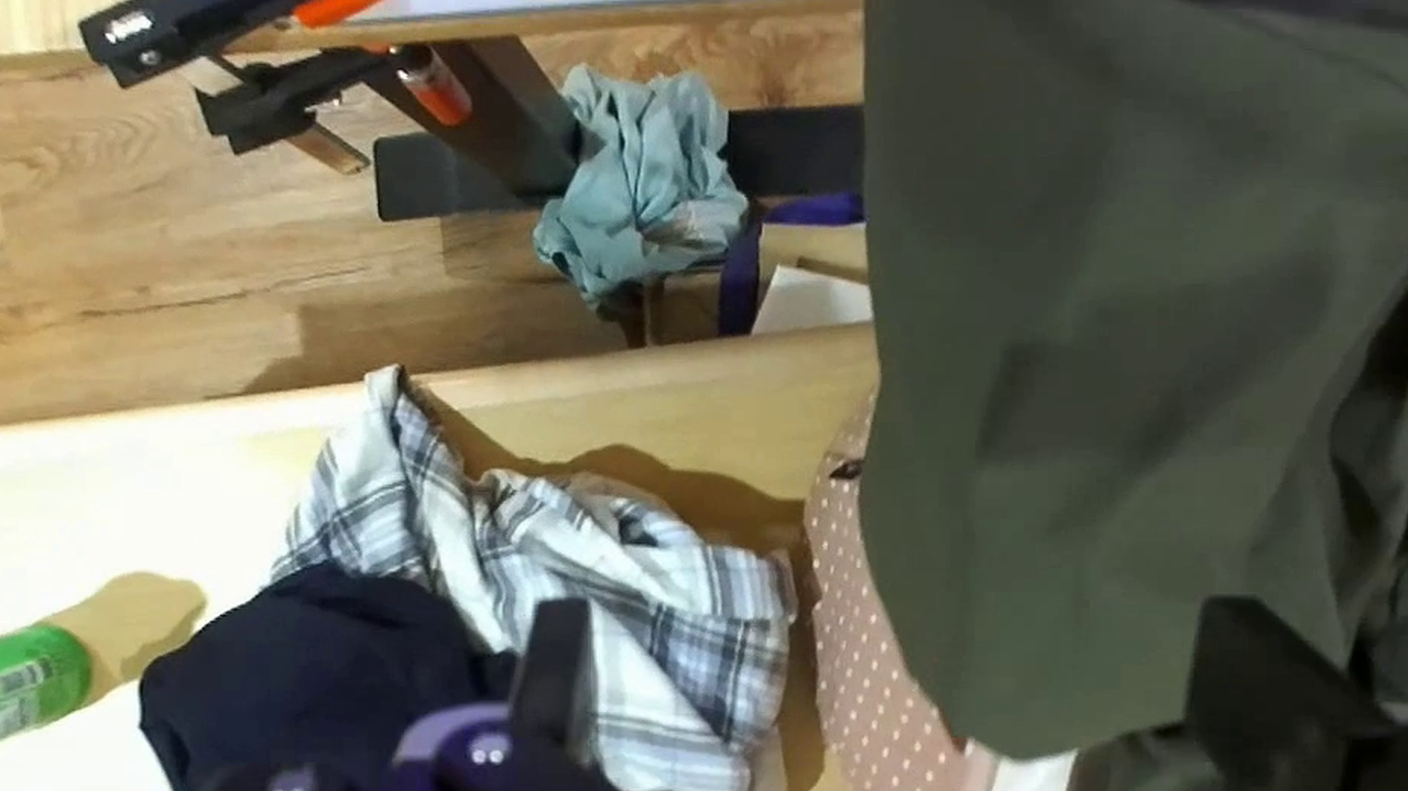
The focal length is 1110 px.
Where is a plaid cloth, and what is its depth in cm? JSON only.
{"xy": [511, 541], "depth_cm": 65.1}
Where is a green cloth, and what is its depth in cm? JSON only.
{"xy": [1261, 225], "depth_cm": 21.6}
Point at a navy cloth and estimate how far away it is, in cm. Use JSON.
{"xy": [315, 670], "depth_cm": 67.5}
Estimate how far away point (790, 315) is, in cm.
89.0
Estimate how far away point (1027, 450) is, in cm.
23.2
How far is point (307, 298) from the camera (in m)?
1.171
